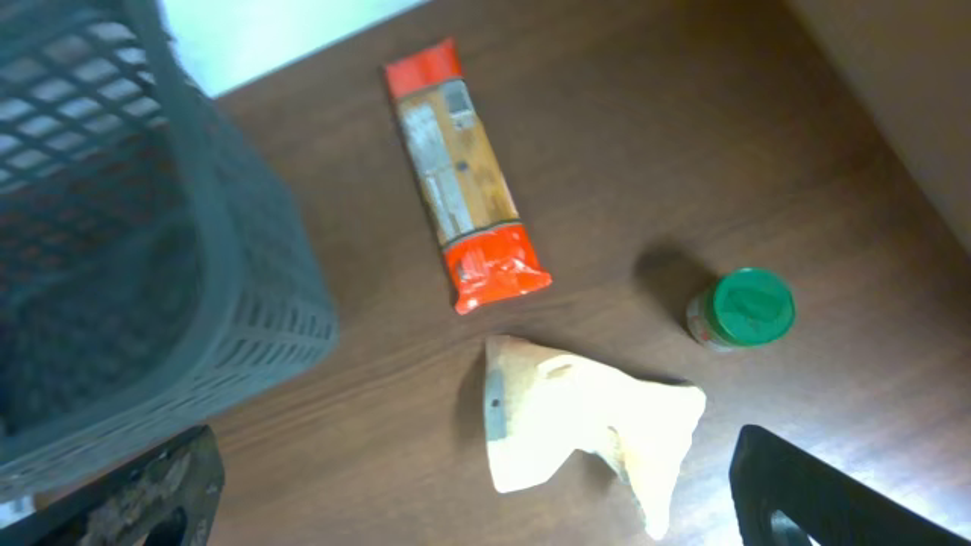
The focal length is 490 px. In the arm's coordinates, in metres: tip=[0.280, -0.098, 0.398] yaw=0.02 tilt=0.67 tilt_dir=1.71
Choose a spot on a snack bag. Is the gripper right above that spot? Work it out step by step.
Snack bag: pixel (496, 272)
Going straight down, the gripper lands at: (519, 404)
Offset right in the image ≈ -0.022 m
Offset up in the image ≈ 0.128 m
Image right, in the arm's axes = (cos(yaw), sin(yaw)) = (cos(0.02), sin(0.02)) = (1.000, 0.020)
Image up, in the arm's axes = (-sin(yaw), cos(yaw)) = (-0.020, 1.000)
Move = offset right × image right + offset up × image up = -0.022 × (1.000, 0.020) + 0.128 × (-0.020, 1.000) = (-0.025, 0.128) m
New position = tip + move = (0.280, -0.098) + (-0.025, 0.128) = (0.255, 0.030) m
Distance to move = √((-0.025)² + 0.128²) = 0.130 m
Lined up (within 0.02 m)? 0.130 ≥ 0.02, so no
